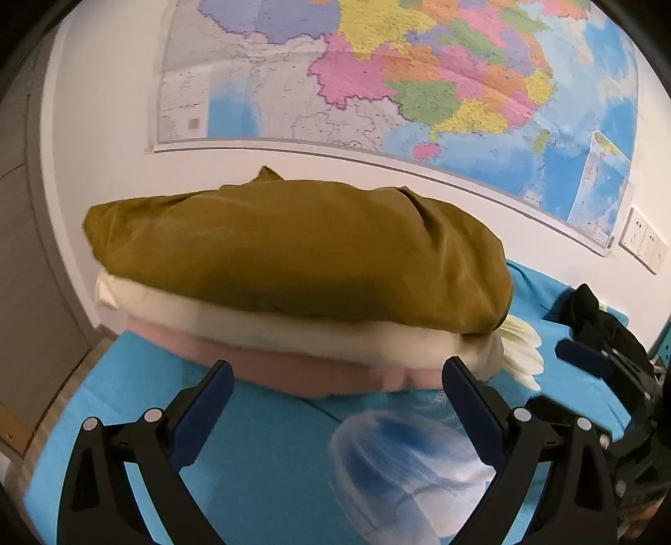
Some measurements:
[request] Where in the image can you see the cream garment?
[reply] column 293, row 331
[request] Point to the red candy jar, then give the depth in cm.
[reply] There isn't a red candy jar in this view.
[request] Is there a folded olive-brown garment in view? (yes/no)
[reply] Yes
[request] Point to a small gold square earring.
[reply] I don't see the small gold square earring anywhere in the frame.
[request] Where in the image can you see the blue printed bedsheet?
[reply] column 260, row 452
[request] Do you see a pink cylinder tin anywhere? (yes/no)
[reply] No
